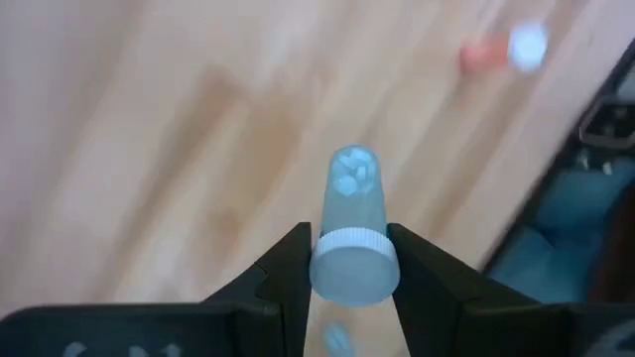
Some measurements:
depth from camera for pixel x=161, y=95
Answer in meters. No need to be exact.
Depth: 0.23 m.

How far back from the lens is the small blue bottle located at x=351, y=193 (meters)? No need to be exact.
Roughly 0.11 m.

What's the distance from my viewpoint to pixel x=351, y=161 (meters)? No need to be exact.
It's about 0.13 m away.

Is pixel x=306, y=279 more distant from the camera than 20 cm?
Nope.

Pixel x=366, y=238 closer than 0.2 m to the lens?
Yep.

